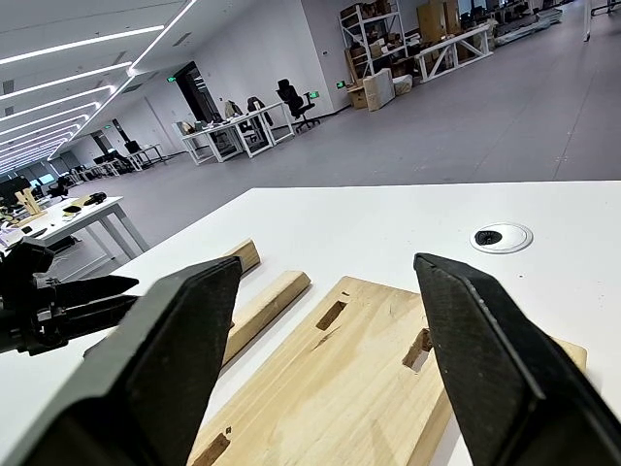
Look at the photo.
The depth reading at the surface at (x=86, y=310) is 27.6 centimeters.
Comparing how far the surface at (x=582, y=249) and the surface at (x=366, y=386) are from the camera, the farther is the surface at (x=582, y=249).
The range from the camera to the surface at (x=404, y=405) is 17.6 centimeters.
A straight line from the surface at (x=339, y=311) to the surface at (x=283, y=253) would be 20.7 centimeters long.
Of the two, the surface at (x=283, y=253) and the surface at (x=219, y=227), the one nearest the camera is the surface at (x=283, y=253).
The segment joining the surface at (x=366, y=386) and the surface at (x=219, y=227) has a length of 55.1 centimeters.
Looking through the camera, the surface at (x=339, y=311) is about 26.8 centimeters away.
